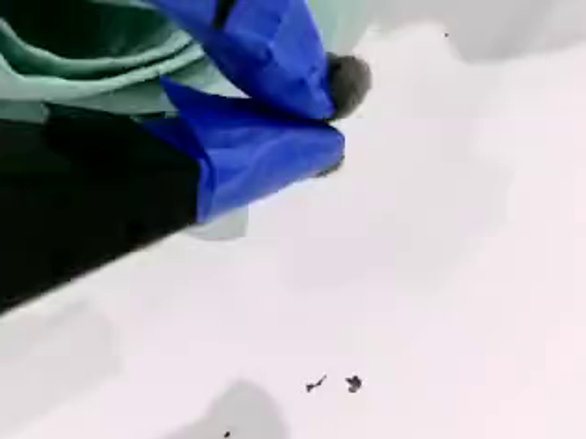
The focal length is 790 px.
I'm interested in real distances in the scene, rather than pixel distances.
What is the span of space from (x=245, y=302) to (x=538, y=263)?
0.060 m

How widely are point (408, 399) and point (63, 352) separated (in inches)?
2.44

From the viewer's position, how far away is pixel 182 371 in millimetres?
150

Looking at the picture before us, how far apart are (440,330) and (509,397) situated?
0.019 meters

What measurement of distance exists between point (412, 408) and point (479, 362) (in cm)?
1.6

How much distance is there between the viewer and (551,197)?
0.175 m

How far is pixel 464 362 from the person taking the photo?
148mm

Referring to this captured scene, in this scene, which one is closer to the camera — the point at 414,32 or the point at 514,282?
the point at 514,282

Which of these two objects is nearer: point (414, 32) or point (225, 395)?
point (225, 395)

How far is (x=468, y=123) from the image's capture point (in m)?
0.193

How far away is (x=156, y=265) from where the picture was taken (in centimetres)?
16.6

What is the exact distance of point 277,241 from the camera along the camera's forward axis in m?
0.169

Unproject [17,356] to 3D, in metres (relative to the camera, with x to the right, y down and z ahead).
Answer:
(-0.047, 0.026, 0.153)

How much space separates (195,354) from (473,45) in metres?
0.122

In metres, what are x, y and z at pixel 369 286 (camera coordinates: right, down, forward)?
(0.016, 0.015, 0.161)

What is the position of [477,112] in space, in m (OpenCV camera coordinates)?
(0.047, -0.030, 0.196)

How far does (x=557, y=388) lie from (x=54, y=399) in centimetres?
8.7

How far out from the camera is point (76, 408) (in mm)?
146

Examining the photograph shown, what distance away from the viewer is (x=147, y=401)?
0.147 m

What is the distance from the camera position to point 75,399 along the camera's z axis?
0.147 m
